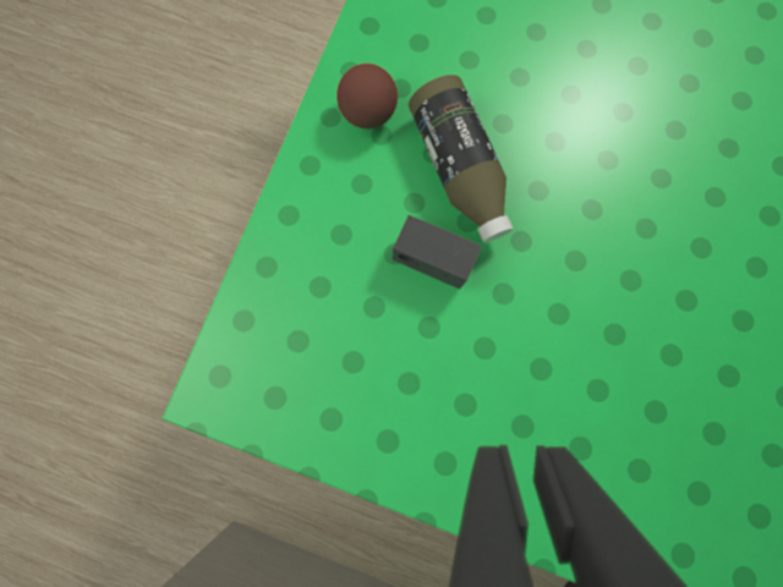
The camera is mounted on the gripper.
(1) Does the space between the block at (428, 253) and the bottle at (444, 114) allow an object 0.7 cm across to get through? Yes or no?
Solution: yes
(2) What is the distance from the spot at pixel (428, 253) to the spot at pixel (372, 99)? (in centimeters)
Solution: around 15.6 cm
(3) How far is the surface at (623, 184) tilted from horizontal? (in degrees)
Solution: around 0°
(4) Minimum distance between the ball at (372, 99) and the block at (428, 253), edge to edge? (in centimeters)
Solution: around 10.2 cm
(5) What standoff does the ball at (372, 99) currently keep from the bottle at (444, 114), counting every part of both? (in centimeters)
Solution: around 1.1 cm
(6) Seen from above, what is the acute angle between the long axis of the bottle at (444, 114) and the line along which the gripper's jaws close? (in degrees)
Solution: around 68°
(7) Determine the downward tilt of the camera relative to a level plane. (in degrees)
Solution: around 80°
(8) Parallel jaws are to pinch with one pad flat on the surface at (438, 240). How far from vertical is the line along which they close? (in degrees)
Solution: around 0°
